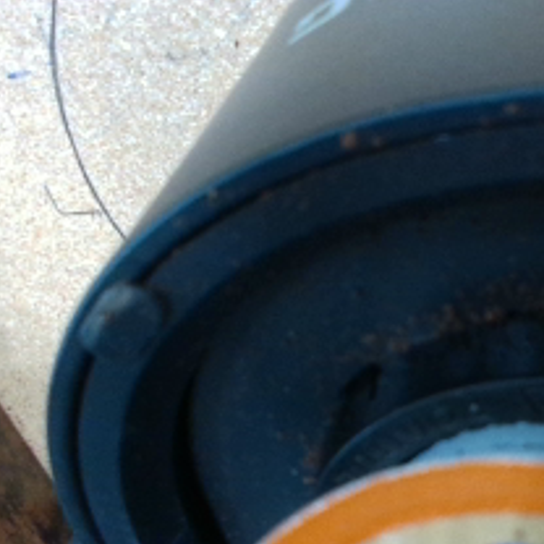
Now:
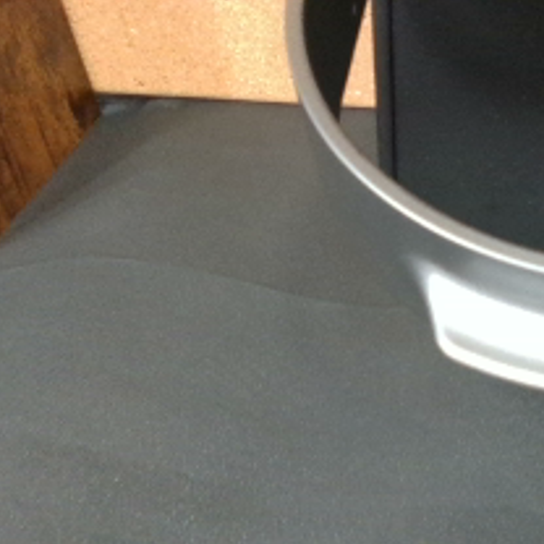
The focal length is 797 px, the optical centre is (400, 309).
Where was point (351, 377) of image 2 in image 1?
out of view
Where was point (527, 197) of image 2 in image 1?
out of view
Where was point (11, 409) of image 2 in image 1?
out of view
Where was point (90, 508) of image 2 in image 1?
out of view
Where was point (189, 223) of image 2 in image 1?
out of view
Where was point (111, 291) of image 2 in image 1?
out of view
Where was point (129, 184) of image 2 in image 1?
out of view
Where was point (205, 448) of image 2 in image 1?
out of view
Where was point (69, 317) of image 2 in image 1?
out of view
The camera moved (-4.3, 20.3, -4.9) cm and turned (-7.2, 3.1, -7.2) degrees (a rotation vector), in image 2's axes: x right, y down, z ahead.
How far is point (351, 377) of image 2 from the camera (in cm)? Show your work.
Same point in image 1: out of view, so can't triangulate
Estimated depth ~ 40.3 cm
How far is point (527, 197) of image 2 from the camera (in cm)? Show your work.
Same point in image 1: out of view, so can't triangulate
Estimated depth ~ 24.9 cm
